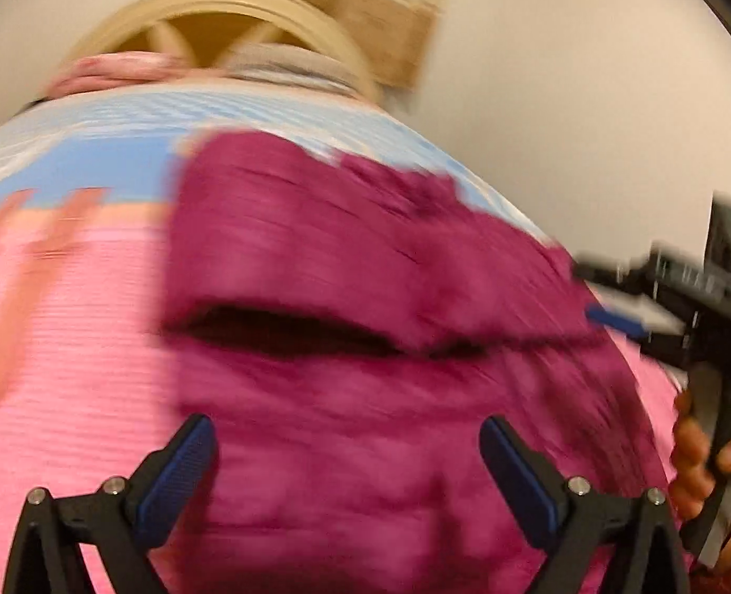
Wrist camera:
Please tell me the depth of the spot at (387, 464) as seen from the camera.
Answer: 145 mm
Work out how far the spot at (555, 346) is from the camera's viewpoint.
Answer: 264 mm
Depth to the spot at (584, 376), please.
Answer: 248 mm
